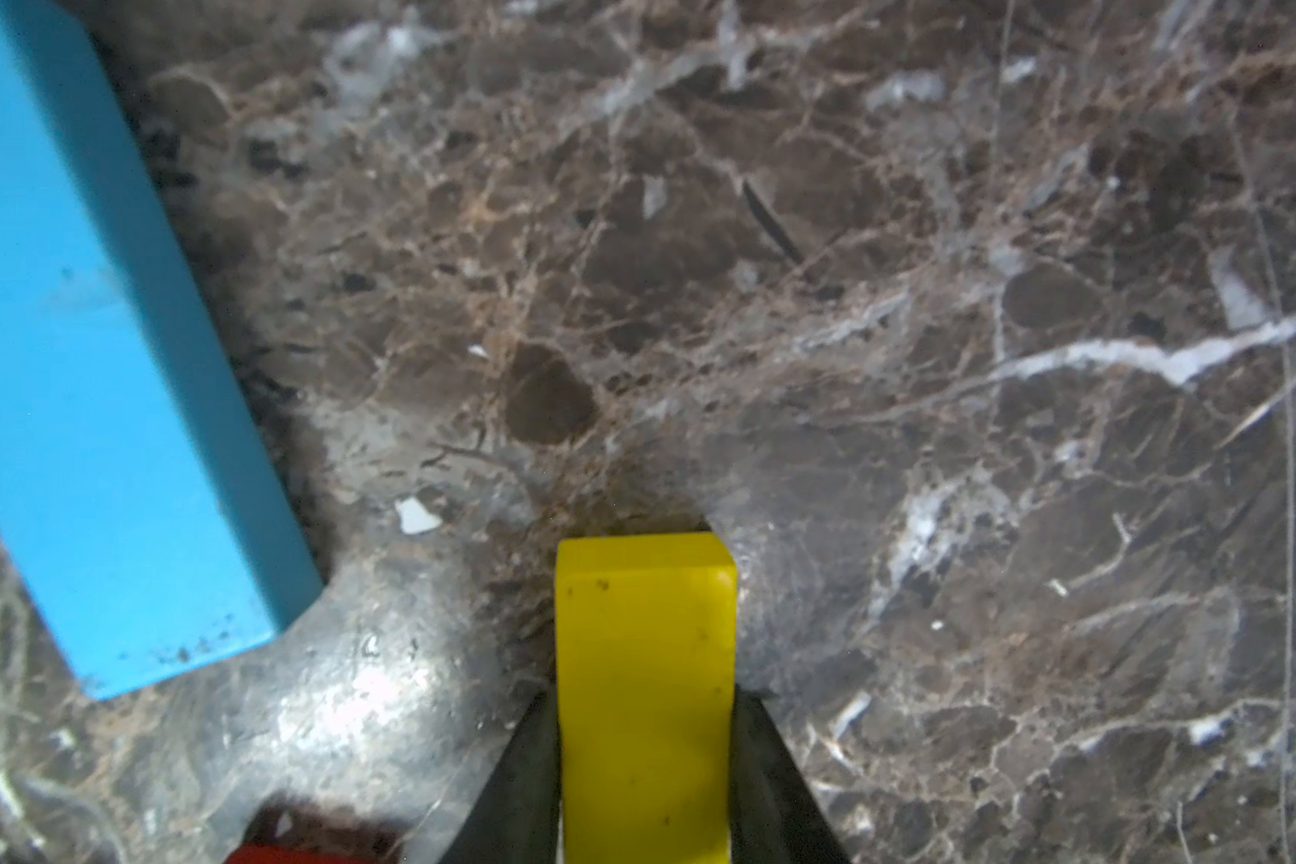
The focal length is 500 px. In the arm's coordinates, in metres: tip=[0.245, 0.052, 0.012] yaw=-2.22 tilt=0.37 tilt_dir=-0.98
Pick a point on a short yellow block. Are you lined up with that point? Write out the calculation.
Short yellow block: at (645, 628)
Going straight down, the gripper lands at: (643, 716)
Offset right in the picture ≈ -0.001 m
Offset up in the picture ≈ 0.022 m
Picture right, in the arm's axes = (cos(yaw), sin(yaw)) = (cos(-2.22), sin(-2.22)) = (-0.605, -0.797)
Picture up, in the arm's axes = (-sin(yaw), cos(yaw)) = (0.797, -0.605)
Move = offset right · picture right + offset up · picture up = -0.001 · (-0.605, -0.797) + 0.022 · (0.797, -0.605) = (0.018, -0.013) m
Target = tip + move = (0.245, 0.052) + (0.018, -0.013) = (0.263, 0.039) m
Length of the move = √(0.018² + (-0.013)²) = 0.022 m
Lined up (within 0.02 m)? 0.022 ≥ 0.02, so no
